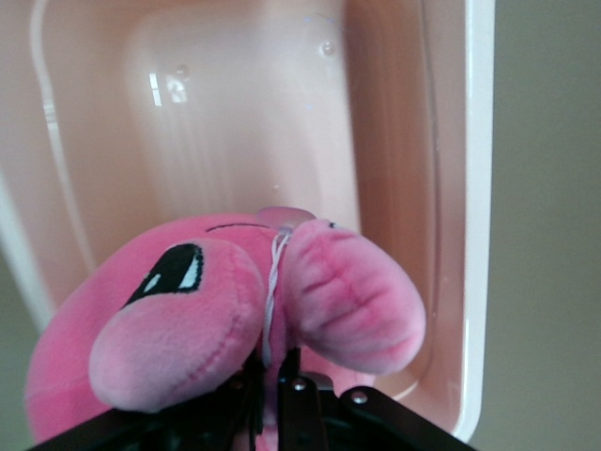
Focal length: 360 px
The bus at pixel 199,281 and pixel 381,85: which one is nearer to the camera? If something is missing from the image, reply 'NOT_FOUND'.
NOT_FOUND
Can you see the toy?
Yes
